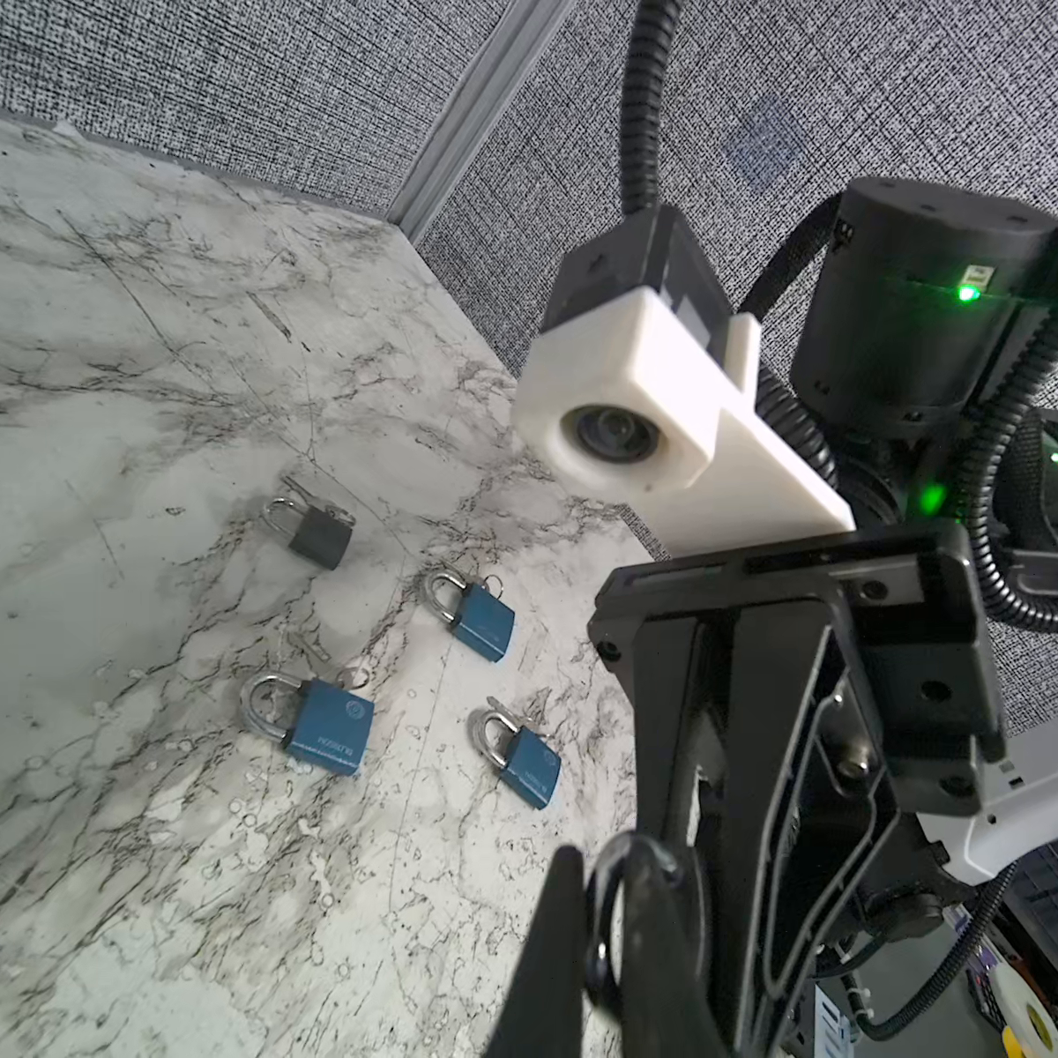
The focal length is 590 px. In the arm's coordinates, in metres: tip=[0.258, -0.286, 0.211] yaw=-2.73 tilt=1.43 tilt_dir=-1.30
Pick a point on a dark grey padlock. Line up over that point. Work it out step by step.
Dark grey padlock: pixel (318, 532)
Spot straight below the gripper: (593, 885)
Error right in the picture ≈ -0.039 m
Error up in the picture ≈ 0.242 m
Picture right, in the arm's axes = (cos(yaw), sin(yaw)) = (cos(-2.73), sin(-2.73)) = (-0.916, -0.400)
Picture up, in the arm's axes = (-sin(yaw), cos(yaw)) = (0.400, -0.916)
Move = error right × picture right + error up × picture up = -0.039 × (-0.916, -0.400) + 0.242 × (0.400, -0.916) = (0.133, -0.206) m
Target = tip + move = (0.258, -0.286) + (0.133, -0.206) = (0.391, -0.492) m
Length of the move = √(0.133² + (-0.206)²) = 0.245 m
Already lined up (within 0.02 m)? 0.245 ≥ 0.02, so no
